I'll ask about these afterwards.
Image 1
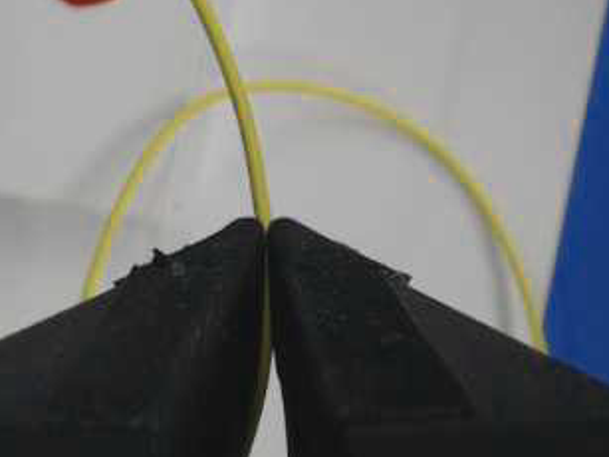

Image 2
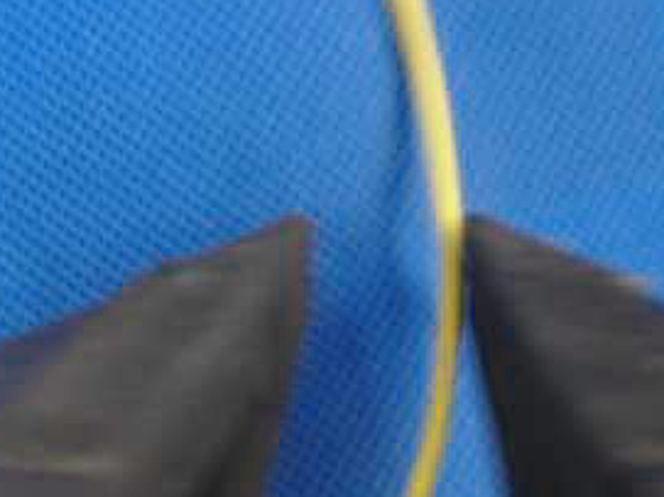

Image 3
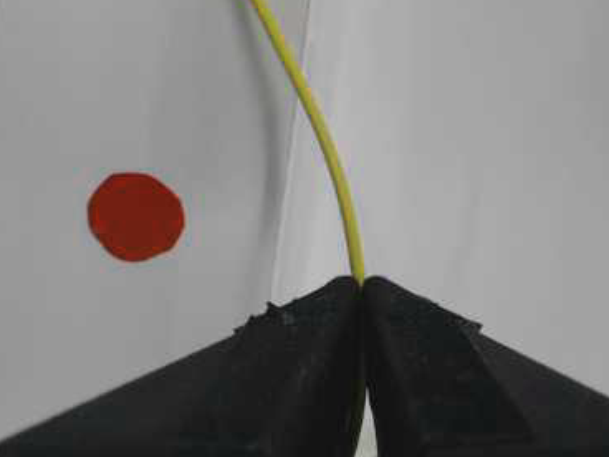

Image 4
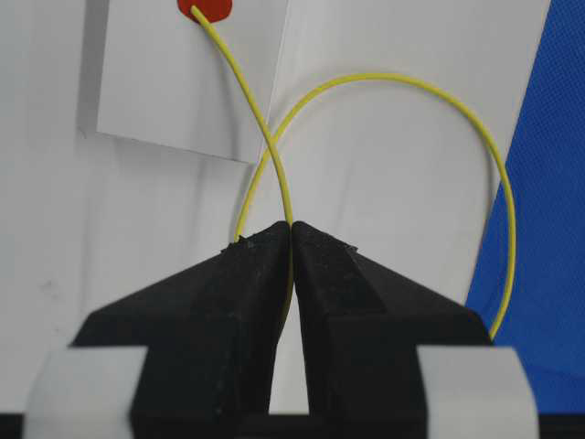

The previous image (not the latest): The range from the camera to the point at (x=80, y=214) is 19 centimeters.
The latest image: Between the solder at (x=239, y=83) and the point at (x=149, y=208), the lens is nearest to the solder at (x=239, y=83).
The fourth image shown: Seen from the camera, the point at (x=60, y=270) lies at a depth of 22 centimeters.
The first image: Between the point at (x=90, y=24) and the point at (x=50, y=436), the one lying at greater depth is the point at (x=90, y=24).
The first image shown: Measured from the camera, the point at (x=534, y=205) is 29 centimeters away.
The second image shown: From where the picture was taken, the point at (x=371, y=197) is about 17 centimeters away.
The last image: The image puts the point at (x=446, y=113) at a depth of 21 centimeters.
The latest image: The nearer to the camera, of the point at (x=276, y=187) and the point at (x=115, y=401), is the point at (x=115, y=401).
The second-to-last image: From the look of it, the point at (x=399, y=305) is 14 centimeters from the camera.
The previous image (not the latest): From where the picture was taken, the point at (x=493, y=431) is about 8 centimeters away.
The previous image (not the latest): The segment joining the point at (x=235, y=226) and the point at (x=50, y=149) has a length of 3 centimeters.
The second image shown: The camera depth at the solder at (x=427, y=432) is 17 centimeters.
